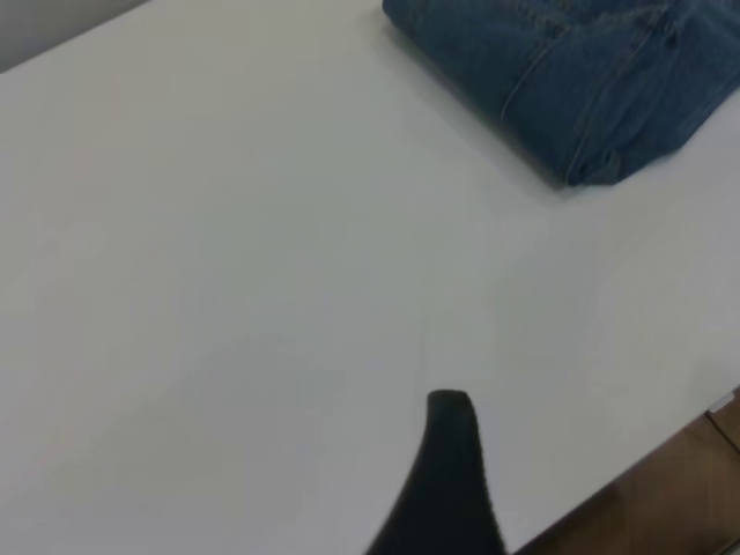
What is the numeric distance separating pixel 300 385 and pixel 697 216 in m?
0.335

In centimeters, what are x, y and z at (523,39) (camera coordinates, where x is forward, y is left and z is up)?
(56.0, -11.4, 19.3)

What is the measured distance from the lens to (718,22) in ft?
1.877

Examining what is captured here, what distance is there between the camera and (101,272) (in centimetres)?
55.6

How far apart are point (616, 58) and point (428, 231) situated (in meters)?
0.194

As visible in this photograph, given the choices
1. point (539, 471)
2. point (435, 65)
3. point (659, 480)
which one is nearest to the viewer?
point (539, 471)

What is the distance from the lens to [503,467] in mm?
481

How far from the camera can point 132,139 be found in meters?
0.610

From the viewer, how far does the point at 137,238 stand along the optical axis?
0.567 meters

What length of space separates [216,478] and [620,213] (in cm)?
36.4

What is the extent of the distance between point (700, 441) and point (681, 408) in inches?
31.99

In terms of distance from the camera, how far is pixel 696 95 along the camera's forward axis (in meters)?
0.569

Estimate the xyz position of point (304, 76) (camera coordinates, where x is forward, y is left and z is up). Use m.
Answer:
(0.632, 0.065, 0.186)

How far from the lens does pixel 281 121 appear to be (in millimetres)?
611

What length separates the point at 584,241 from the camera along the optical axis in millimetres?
553

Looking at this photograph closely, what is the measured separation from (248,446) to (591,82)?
1.216 ft

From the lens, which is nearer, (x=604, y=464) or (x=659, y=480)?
(x=604, y=464)

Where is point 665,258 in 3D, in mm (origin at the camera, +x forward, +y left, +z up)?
(545, -220, 21)

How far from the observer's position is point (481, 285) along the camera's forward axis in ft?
1.770

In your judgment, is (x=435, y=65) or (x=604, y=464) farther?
(x=435, y=65)

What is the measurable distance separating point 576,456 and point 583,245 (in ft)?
0.538

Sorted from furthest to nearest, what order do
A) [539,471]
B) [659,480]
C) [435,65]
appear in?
[659,480] > [435,65] > [539,471]
